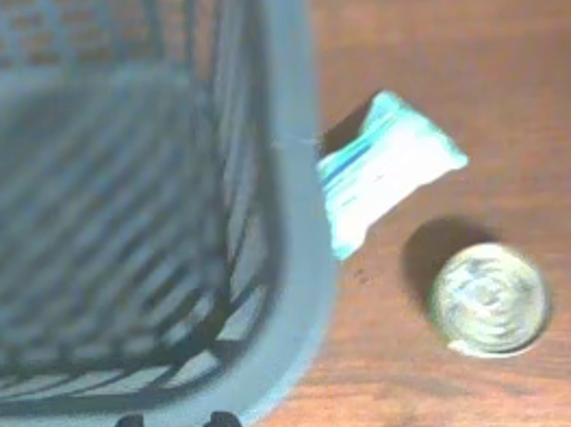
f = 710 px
Ignoring the half of the frame that the pale green packet at 402,152 is missing from, which half remains to look at, right or left? Format: JSON
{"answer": "right"}

Suppose another picture is butted against this photo's left edge. Is the pale green packet at 402,152 nearer that shared border than the opposite edge? Format: JSON
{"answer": "no"}

